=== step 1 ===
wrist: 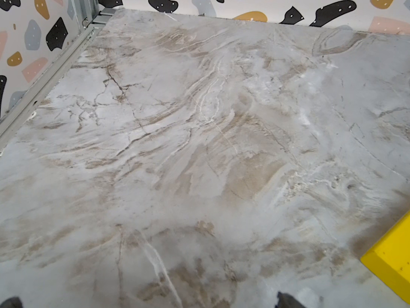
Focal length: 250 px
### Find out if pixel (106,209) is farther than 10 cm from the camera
yes

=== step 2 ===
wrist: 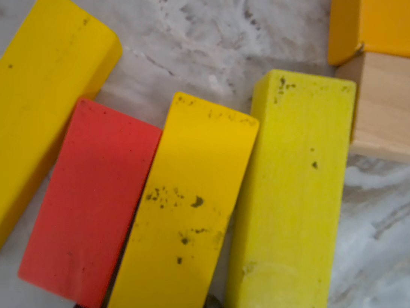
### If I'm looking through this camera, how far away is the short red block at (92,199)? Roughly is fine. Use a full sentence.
Looking through the camera, the short red block at (92,199) is about 7 cm away.

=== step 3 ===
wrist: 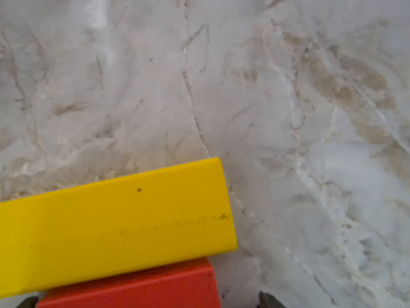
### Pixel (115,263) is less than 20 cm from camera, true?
yes

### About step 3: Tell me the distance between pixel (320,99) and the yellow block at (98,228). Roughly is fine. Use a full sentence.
The yellow block at (98,228) lies at a distance from pixel (320,99) of about 10 cm.

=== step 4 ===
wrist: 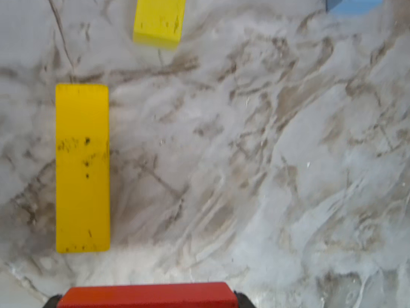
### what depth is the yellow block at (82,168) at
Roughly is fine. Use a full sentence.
Looking through the camera, the yellow block at (82,168) is about 13 cm away.

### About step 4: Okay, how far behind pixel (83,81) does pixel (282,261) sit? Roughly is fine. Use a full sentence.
Pixel (282,261) is farther from the camera than pixel (83,81) by 4 cm.

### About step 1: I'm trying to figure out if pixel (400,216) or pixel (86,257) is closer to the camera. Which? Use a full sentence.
Between pixel (400,216) and pixel (86,257), the one more in the foreground is pixel (86,257).

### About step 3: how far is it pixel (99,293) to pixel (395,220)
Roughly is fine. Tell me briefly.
Straight-line distance, pixel (99,293) to pixel (395,220): 11 cm.

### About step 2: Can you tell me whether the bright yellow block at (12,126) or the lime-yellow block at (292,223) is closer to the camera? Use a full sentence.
For the bright yellow block at (12,126) versus the lime-yellow block at (292,223), closer to the camera is the bright yellow block.

